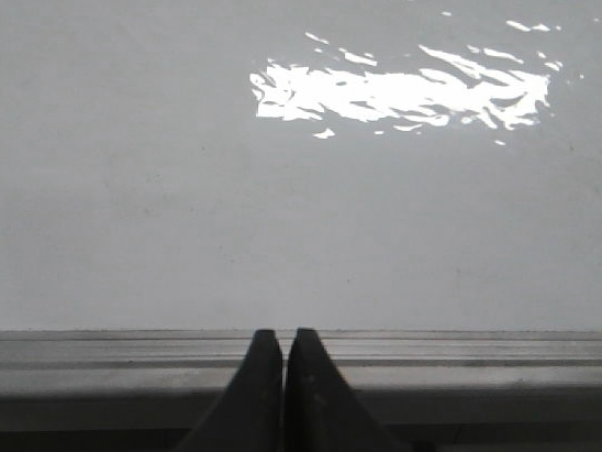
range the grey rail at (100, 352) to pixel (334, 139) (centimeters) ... 10.0
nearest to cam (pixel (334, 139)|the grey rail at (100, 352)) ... grey rail at (100, 352)
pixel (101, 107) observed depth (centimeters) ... 17.6
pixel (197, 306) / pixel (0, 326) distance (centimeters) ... 6.0
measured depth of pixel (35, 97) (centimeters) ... 17.6
